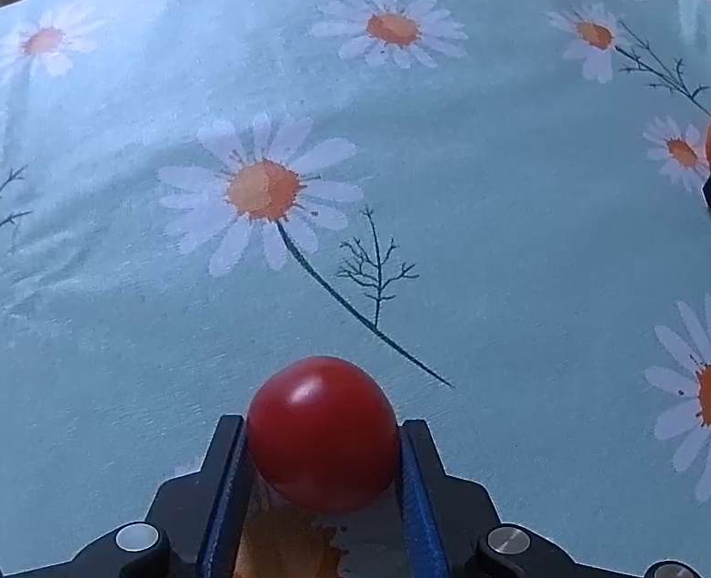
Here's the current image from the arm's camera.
From the look of it, the red tomato @ [322, 433] is 0.103 m from the camera.
The camera is separated from the surface at [236, 316] by 0.142 m.
The surface at [340, 480] is at a depth of 0.104 m.
